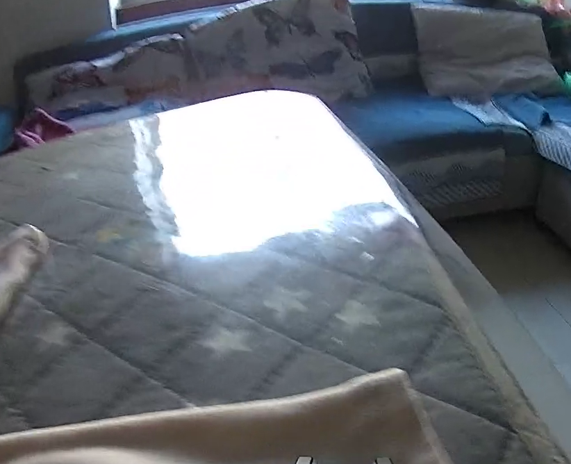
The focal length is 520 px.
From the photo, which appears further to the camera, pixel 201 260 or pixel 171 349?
pixel 201 260

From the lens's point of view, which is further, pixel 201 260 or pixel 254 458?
pixel 201 260

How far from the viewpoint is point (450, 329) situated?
0.23 meters

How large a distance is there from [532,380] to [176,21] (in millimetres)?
1951

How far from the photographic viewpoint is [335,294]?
0.26 m

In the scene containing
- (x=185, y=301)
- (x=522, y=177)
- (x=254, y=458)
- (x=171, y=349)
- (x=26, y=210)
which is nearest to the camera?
(x=254, y=458)

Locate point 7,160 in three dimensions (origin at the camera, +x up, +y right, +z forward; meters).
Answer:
(0.107, -0.352, 0.589)

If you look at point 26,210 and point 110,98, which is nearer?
point 26,210

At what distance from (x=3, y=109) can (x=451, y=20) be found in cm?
174.3

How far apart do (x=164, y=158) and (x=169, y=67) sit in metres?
1.44

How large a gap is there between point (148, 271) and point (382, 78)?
1868mm

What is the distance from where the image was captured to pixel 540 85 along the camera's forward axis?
1789 millimetres

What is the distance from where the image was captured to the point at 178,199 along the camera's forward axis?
0.39 meters

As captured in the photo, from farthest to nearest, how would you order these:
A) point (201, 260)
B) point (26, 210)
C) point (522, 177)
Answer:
point (522, 177), point (26, 210), point (201, 260)

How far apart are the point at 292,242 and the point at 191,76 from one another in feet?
5.38

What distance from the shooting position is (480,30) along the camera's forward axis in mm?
1890

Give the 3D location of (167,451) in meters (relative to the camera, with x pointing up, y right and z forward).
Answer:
(-0.081, -0.047, 0.180)

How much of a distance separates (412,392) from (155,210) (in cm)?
25.4

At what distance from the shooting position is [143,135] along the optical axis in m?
0.56

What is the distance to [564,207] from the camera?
4.669ft

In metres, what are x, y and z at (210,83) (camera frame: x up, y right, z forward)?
(0.546, -0.278, 1.818)

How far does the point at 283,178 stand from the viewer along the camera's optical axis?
405mm

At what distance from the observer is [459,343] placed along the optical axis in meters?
0.22
